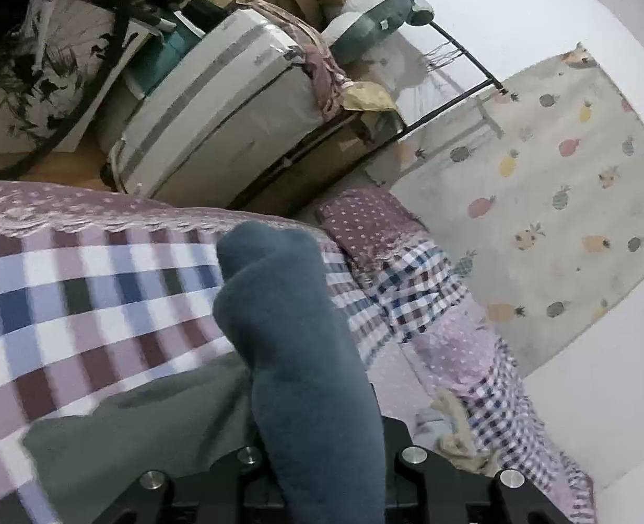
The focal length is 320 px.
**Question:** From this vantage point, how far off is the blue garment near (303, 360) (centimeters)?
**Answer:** 7.3

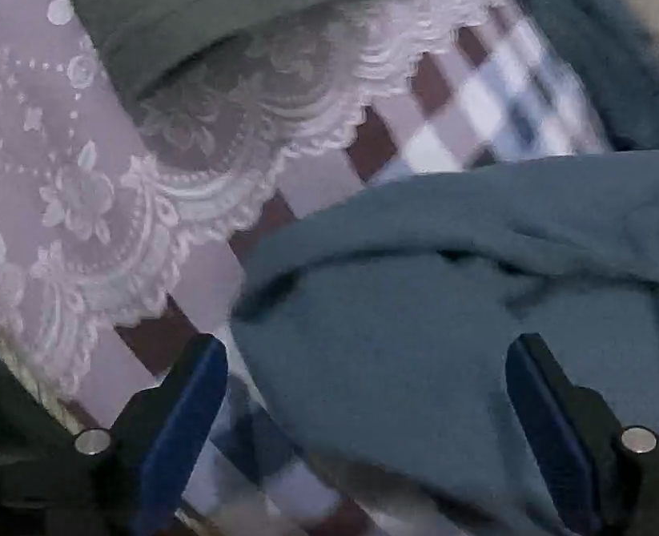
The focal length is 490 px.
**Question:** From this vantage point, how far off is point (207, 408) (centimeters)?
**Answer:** 10.0

